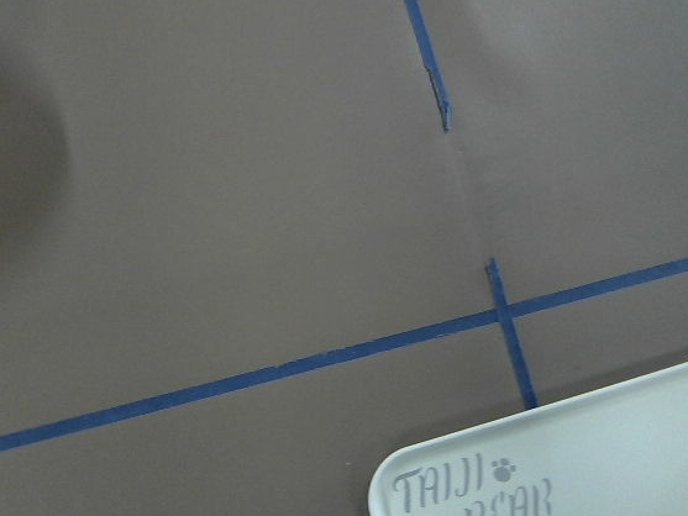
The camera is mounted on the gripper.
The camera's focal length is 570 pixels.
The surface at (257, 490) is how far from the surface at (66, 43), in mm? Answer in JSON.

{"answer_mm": 344}

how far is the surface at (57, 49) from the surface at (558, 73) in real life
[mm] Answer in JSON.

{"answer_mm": 377}

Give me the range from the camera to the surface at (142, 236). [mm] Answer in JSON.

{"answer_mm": 398}

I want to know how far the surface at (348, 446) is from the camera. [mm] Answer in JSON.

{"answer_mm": 380}

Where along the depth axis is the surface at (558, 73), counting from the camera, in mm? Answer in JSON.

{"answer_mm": 445}

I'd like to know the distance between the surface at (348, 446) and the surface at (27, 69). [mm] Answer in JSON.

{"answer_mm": 350}

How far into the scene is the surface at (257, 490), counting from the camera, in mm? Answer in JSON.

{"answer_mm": 371}

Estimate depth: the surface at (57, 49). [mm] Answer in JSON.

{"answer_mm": 418}

